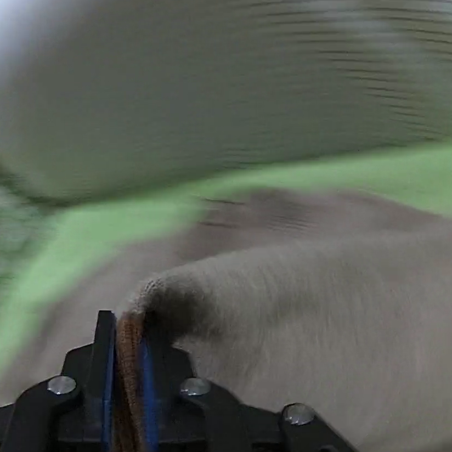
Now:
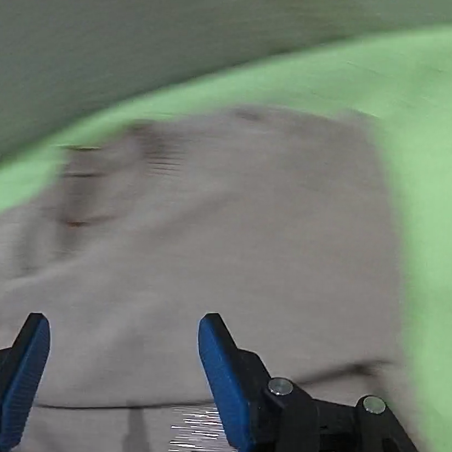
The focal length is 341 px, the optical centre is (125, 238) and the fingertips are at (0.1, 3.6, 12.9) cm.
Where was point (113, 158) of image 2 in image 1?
[247, 215]
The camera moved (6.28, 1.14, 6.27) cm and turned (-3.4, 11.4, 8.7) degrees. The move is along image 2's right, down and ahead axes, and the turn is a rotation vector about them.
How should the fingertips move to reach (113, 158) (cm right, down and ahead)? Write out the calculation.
In image 1: (247, 215)
Lens distortion: too large to triangulate
Depth by eye ≈ 27.8 cm
Right of the camera = (x − centre x) × depth / focal length = (113 − 125) × 27.8 / 341 = -1.0 cm
Down from the camera = (y − centre y) × depth / focal length = (158 − 238) × 27.8 / 341 = -6.5 cm
From the fingertips = (right, down, depth) − fingertips = (-1.0, -6.5, 27.8) − (0.1, 3.6, 12.9) = (-1.1, -10.1, 14.9) cm
Would closing now pinch that exact spot? no
